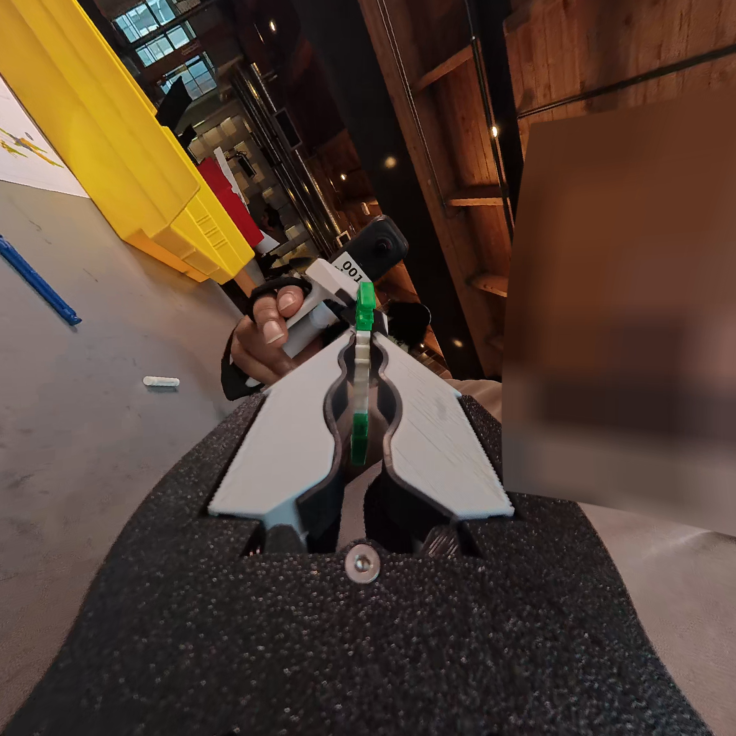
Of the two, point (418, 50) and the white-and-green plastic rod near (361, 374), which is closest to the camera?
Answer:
The white-and-green plastic rod near (361, 374).
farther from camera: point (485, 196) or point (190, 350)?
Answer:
Point (485, 196).
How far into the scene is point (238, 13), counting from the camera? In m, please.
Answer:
4.71 m.
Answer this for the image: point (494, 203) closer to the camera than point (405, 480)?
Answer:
No.
